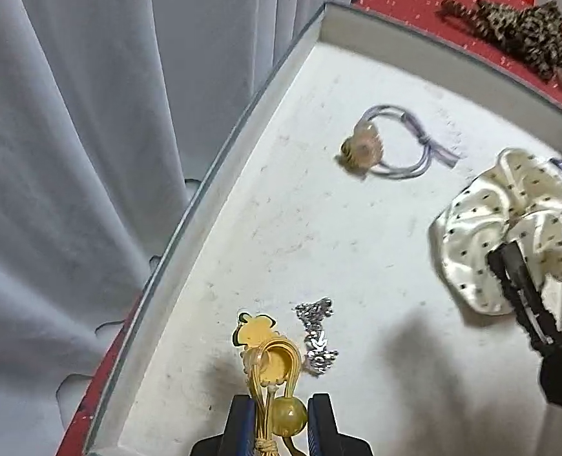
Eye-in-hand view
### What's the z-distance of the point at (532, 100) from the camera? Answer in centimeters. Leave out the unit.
22.9

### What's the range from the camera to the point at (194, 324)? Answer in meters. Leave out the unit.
0.166

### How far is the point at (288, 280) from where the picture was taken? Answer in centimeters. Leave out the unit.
17.8

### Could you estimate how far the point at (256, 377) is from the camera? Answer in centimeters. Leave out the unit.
11.5

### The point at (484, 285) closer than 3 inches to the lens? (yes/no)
No.

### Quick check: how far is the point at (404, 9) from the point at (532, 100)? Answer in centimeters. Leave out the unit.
14.5

